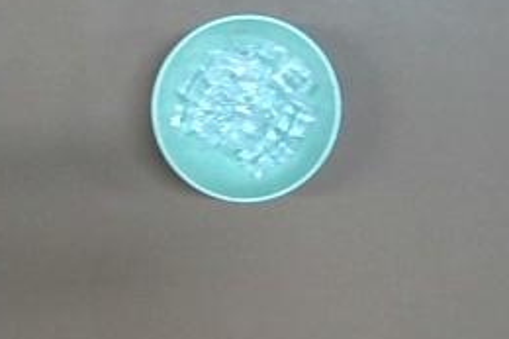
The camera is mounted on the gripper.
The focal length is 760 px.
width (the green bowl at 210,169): 13.8 cm.
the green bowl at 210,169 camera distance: 57.5 cm.
